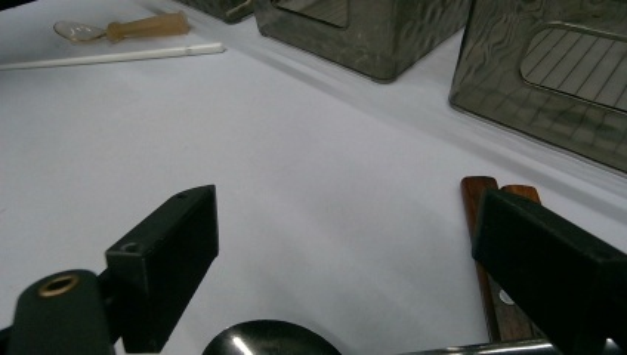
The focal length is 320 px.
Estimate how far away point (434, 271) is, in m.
0.132
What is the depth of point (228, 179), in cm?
18.0
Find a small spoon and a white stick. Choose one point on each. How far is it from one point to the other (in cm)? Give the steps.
Small spoon: at (123, 30), depth ≈ 31.4 cm
White stick: at (111, 56), depth ≈ 29.3 cm
Offset across the image ≈ 3.4 cm
Depth offset = 31.4 - 29.3 = 2.1 cm
Total distance = sqrt(offset across the image^2 + depth offset^2) = sqrt(3.4^2 + 2.1^2) = 4.0 cm
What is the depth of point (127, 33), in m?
0.315
